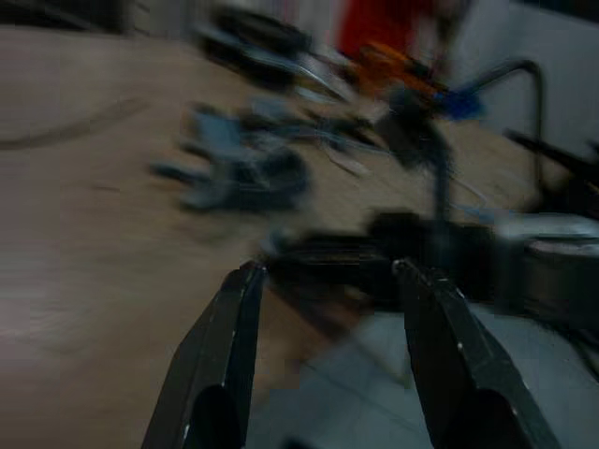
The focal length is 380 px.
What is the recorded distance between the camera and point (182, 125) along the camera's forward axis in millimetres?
448

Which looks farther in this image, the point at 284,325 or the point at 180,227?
the point at 180,227

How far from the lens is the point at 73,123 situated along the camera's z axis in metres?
0.378

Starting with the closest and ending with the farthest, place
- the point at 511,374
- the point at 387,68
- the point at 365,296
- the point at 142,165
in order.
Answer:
the point at 511,374
the point at 365,296
the point at 142,165
the point at 387,68

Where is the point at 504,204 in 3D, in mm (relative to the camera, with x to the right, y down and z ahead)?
(279, -28, 537)

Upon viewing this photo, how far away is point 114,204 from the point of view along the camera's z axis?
0.954ft

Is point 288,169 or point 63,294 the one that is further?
point 288,169

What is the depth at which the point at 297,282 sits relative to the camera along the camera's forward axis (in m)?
0.248

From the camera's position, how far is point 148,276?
0.794ft

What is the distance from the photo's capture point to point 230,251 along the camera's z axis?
28.7 cm

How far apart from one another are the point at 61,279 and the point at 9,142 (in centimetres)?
17.7

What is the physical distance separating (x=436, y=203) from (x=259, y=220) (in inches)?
6.22

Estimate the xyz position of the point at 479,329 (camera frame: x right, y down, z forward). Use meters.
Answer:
(0.035, 0.021, 0.077)

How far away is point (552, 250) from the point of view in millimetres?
203

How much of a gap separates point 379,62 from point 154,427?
2.697ft

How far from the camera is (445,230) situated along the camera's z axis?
225 mm

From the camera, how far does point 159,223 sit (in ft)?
0.947

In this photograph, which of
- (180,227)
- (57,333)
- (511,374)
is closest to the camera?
(511,374)

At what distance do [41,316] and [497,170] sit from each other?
0.677 metres

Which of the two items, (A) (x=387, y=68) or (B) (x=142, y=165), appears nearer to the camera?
(B) (x=142, y=165)

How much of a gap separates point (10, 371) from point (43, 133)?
0.253 meters

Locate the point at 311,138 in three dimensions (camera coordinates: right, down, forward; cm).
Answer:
(0.7, -11.3, 50.7)

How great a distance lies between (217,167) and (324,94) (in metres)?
0.484
